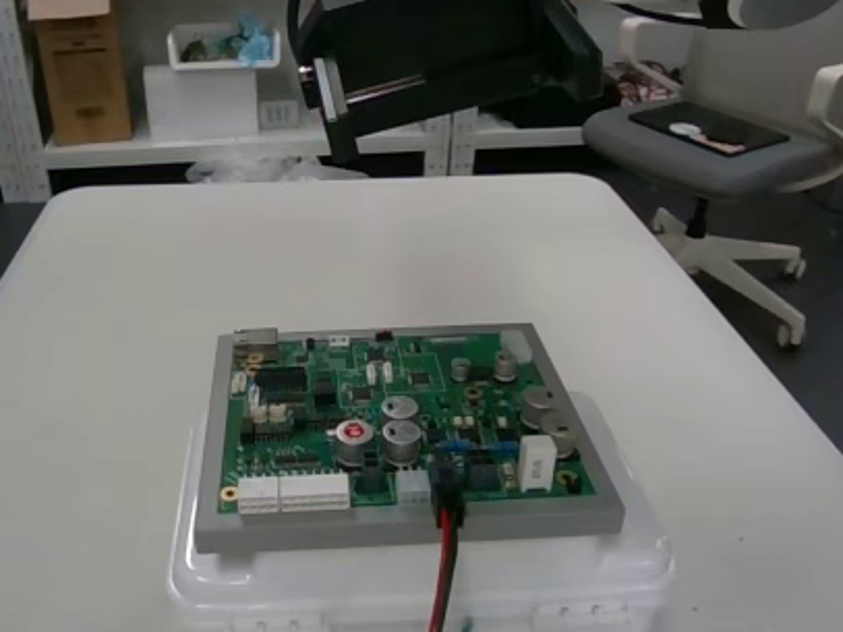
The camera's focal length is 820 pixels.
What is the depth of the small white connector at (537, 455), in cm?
38.0
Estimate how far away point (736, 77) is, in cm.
200.1
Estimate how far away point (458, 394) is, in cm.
44.7
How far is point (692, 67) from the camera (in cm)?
210.4
